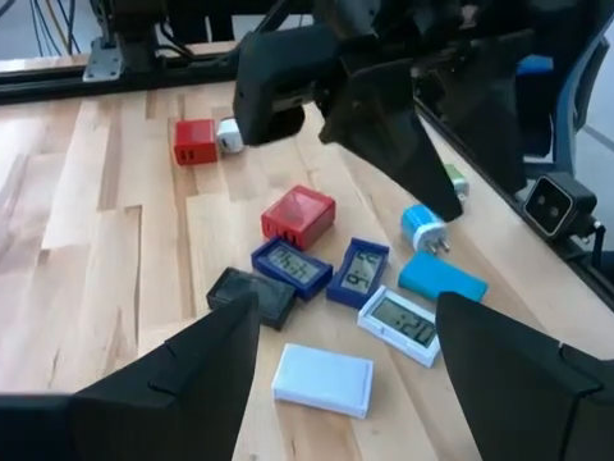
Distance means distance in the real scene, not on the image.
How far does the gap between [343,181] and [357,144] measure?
23.4cm

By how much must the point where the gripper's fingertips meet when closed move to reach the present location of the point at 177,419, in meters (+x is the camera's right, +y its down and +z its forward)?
(-0.030, 0.006, -0.052)

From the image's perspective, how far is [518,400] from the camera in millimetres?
71

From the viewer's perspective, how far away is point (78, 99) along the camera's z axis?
0.60 metres

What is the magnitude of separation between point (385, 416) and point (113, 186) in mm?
357

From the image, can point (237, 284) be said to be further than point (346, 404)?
Yes

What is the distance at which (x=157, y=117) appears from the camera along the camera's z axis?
1.845ft

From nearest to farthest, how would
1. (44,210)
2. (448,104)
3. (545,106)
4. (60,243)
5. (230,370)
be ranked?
(230,370), (448,104), (60,243), (44,210), (545,106)

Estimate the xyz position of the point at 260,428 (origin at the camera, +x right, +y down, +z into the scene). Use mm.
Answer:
(-29, 124, 258)

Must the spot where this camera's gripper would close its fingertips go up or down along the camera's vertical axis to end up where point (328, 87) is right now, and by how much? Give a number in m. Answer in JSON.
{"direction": "up", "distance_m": 0.086}

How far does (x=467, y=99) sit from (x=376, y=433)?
0.21 m

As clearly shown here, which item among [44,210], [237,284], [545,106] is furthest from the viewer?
[545,106]

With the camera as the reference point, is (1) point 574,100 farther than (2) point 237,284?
Yes

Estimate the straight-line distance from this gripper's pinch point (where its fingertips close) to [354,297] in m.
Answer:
0.22

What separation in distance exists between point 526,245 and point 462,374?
332 mm

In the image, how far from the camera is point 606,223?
157.1cm

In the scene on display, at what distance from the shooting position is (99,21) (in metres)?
0.58

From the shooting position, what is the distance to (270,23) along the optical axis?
0.63 metres

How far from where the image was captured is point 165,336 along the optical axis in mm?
308

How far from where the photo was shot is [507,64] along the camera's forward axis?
0.695 ft

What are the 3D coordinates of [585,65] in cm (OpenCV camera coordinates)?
(68.4, -40.4, 100.0)

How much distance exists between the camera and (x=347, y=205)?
42.1 cm

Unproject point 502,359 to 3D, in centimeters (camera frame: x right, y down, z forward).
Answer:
(3.6, 2.4, 7.6)

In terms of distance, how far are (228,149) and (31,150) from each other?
9.42 inches

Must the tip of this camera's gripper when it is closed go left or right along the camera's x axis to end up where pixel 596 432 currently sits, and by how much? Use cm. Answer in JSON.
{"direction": "right", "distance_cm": 2.7}

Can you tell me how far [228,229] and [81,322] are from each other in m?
0.14

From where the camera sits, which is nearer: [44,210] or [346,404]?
[346,404]
